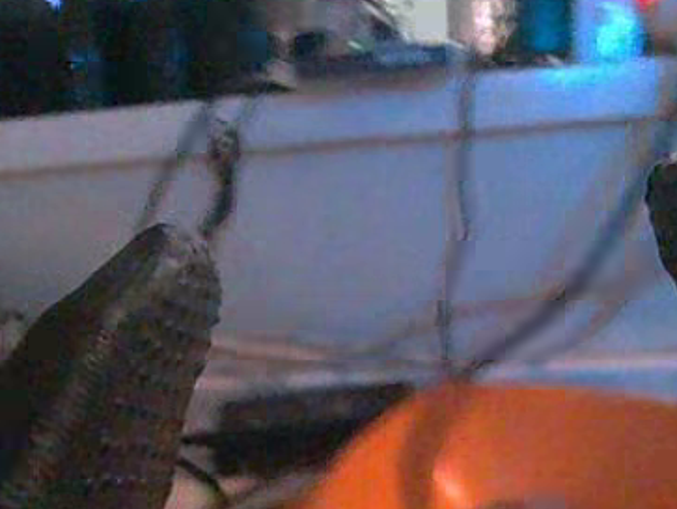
Query: distance from camera to the surface at column 153, row 170?
Result: 52.2 cm
Query: Between the surface at column 250, row 217 and the surface at column 482, row 232, what's the distance?
Result: 15.6 cm
Query: what is distance of the surface at column 250, row 217 to the camera
Result: 51.6 cm
Query: How much distance separates the camera from the surface at column 482, row 116?
Result: 46.1 cm
Query: Along the viewing direction, how far away is the surface at column 269, row 468?
Result: 48.1 cm
